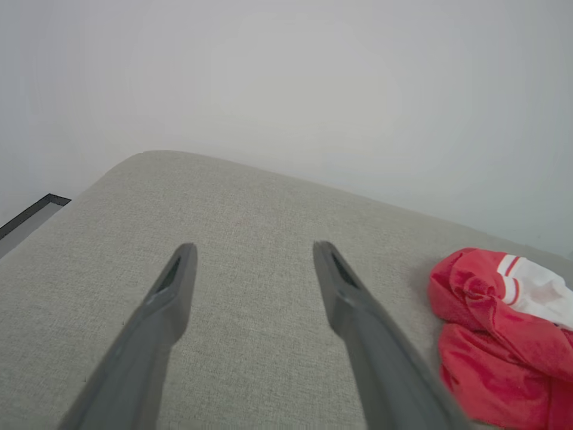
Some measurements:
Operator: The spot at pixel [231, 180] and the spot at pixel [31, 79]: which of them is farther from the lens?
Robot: spot at pixel [31, 79]
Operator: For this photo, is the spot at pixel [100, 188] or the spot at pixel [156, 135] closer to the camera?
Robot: spot at pixel [100, 188]
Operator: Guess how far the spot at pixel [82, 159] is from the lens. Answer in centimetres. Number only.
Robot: 68.6
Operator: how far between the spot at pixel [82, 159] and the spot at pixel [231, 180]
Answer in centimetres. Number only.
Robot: 50.6
